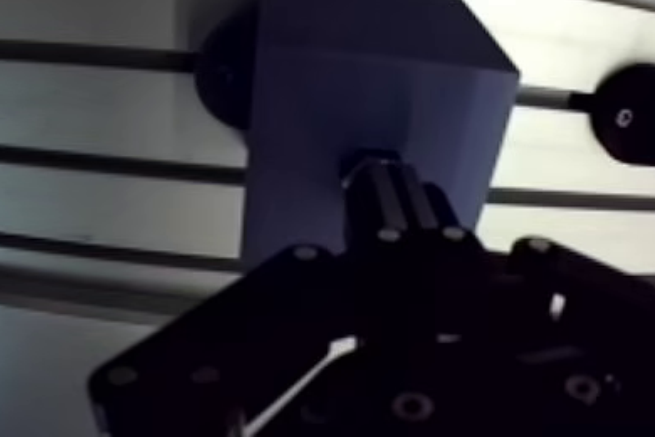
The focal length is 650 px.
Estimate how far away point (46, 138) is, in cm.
26.3
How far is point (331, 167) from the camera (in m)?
0.185
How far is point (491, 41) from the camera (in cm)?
19.1
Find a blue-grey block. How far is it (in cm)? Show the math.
Location: (385, 73)
Endpoints: (250, 121), (501, 136)
Size in pixels = sqrt((501 - 250)^2 + (136 - 121)^2) = 251 px
Physical size: about 7.3 cm
Depth = focal length * physical size / size in pixels = 650 * 7.3 / 251 = 18.9 cm
